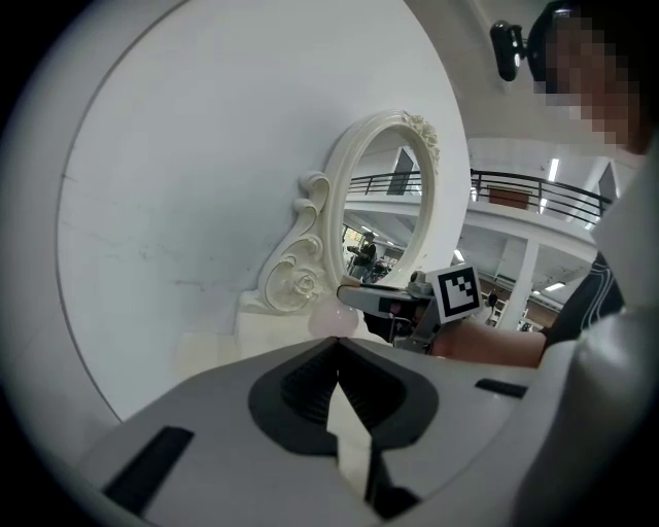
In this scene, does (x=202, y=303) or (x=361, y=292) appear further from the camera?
(x=202, y=303)

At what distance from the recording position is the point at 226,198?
0.25 m

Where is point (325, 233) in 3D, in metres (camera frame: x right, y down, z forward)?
(-0.013, -0.066, 0.340)

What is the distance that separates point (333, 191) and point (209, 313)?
15.16 inches

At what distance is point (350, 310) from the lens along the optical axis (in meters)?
0.23

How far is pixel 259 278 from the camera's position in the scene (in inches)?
12.72

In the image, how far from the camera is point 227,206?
0.26m

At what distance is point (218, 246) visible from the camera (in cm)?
27.0

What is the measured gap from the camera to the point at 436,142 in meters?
0.43

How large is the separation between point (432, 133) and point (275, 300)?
753 mm

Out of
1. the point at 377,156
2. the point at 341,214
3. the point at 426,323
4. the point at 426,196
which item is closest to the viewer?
the point at 426,323

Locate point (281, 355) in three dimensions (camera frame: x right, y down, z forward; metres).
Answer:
(-0.028, 0.051, 0.076)

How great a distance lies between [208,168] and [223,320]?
0.33 metres

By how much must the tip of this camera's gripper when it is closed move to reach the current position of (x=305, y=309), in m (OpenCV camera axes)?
(-0.076, 0.066, 0.277)

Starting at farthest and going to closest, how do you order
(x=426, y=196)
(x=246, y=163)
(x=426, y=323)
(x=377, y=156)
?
(x=426, y=196) > (x=377, y=156) > (x=246, y=163) > (x=426, y=323)

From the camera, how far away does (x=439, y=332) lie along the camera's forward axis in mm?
160

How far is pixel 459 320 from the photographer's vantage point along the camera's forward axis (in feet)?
0.54

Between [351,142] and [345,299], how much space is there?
33.6cm

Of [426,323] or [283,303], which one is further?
[283,303]

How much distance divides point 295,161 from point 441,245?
91.3 centimetres

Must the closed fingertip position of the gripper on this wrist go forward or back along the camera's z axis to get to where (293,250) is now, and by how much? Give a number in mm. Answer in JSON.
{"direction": "forward", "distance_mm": 213}

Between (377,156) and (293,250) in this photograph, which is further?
(377,156)

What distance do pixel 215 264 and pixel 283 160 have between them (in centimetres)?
25.9

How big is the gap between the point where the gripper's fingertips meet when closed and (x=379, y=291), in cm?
10.6

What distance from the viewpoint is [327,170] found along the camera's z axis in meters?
0.32

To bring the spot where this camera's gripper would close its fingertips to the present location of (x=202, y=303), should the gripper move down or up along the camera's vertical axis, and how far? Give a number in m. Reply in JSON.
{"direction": "down", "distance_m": 0.034}

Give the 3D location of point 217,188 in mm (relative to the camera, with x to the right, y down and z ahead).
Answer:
(-215, -140, 238)
